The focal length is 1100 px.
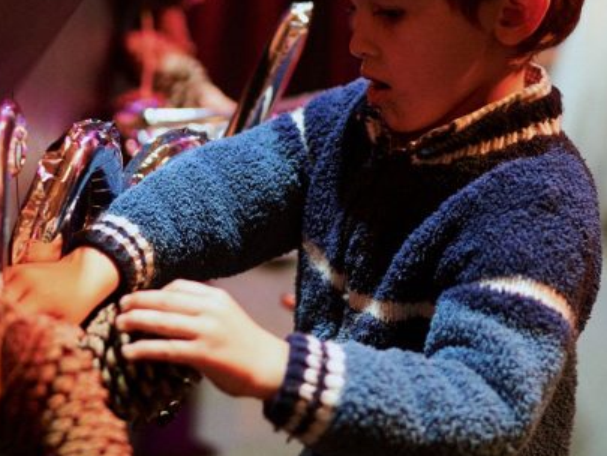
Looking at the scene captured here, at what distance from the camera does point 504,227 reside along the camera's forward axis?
50cm

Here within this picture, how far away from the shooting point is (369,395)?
434 millimetres

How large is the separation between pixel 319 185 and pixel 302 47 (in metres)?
0.14

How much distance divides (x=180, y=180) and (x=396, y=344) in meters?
0.13

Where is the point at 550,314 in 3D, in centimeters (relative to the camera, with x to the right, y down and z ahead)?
(11, 4, 48)

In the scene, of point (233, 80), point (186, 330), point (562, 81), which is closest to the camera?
point (186, 330)

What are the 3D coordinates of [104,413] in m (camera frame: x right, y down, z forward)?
(-0.07, 0.06, 0.38)

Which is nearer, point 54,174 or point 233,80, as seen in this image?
point 54,174

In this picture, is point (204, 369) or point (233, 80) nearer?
point (204, 369)

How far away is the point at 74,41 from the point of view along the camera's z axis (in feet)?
2.37

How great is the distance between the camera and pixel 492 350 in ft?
1.52

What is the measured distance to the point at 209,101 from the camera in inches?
37.2

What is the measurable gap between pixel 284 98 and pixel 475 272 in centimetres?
45

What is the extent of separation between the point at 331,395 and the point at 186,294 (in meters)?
0.07

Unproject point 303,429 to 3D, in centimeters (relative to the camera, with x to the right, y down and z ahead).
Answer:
(0, 8, 44)

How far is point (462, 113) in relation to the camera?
55cm

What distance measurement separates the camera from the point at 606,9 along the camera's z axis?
88.0 inches

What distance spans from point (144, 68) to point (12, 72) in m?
0.48

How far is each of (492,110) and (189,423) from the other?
968 millimetres

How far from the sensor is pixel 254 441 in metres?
1.38

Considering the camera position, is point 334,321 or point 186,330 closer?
point 186,330

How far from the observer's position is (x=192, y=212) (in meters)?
0.54

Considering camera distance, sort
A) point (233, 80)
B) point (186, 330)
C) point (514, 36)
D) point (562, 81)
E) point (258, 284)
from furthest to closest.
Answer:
1. point (562, 81)
2. point (233, 80)
3. point (258, 284)
4. point (514, 36)
5. point (186, 330)
